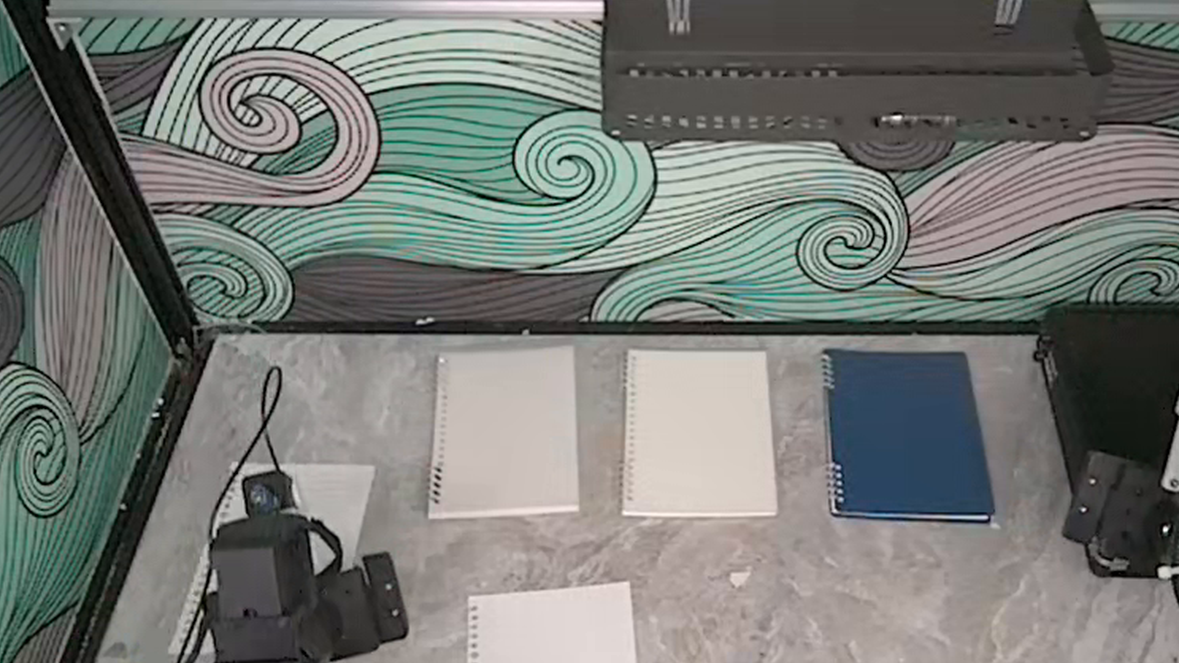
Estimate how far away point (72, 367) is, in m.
1.072
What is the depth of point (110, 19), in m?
1.006
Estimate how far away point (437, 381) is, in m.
1.179
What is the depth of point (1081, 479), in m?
0.808
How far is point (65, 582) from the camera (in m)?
1.058
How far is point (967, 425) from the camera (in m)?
1.145
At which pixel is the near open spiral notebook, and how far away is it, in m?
(697, 424), 1.151 m
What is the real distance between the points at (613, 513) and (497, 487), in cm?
11.5
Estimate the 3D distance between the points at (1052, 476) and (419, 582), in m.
0.606
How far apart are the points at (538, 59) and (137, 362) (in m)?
0.531
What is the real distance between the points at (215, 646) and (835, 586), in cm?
53.2
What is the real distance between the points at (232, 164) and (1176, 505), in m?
0.896
